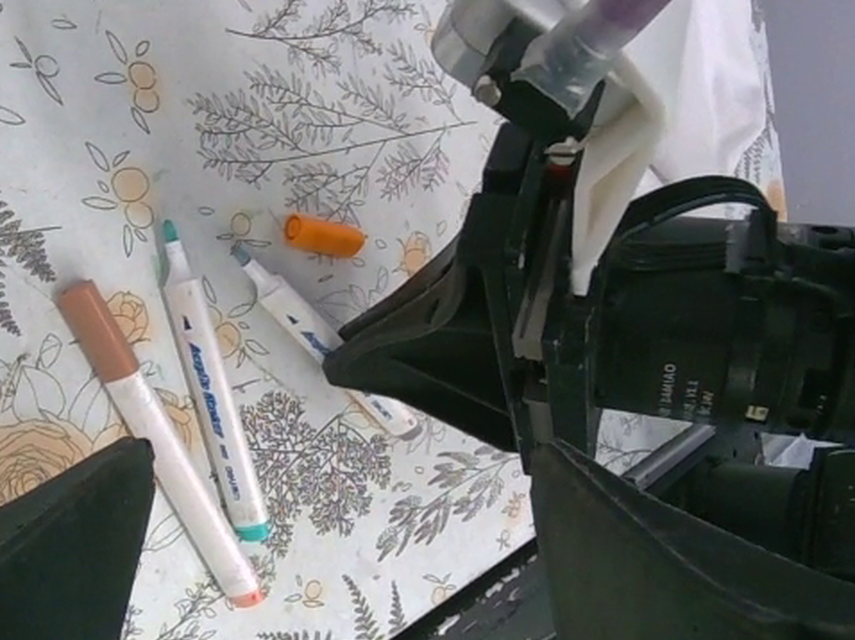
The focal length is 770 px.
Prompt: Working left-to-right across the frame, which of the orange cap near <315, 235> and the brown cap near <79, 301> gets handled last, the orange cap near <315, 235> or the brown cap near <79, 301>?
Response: the orange cap

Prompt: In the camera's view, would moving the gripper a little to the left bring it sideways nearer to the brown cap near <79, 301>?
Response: yes

